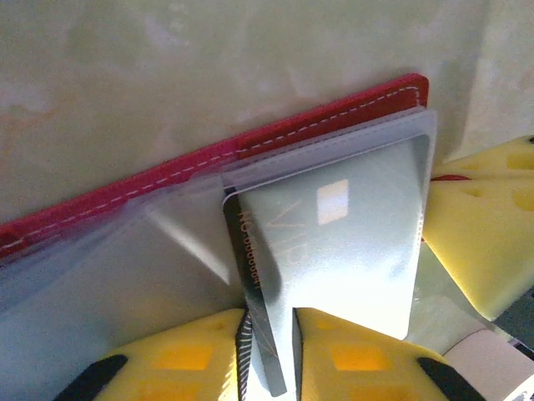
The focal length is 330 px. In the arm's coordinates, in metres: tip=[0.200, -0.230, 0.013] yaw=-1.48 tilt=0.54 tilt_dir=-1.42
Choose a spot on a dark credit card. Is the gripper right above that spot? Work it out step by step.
Dark credit card: pixel (334, 234)
Where the gripper would land: (270, 302)
Gap right in the image: about 0.014 m
Gap up in the image: about 0.024 m
Image right, in the arm's axes = (cos(yaw), sin(yaw)) = (cos(-1.48), sin(-1.48)) = (0.091, -0.996)
Image up, in the arm's axes = (-sin(yaw), cos(yaw)) = (0.996, 0.091)
Move = gap right * image right + gap up * image up = 0.014 * (0.091, -0.996) + 0.024 * (0.996, 0.091) = (0.025, -0.012) m
Goal = tip + move = (0.200, -0.230) + (0.025, -0.012) = (0.225, -0.242) m
Length of the move = sqrt(0.025^2 + (-0.012)^2) = 0.028 m
Lined up (within 0.02 m)? 0.028 >= 0.02, so no
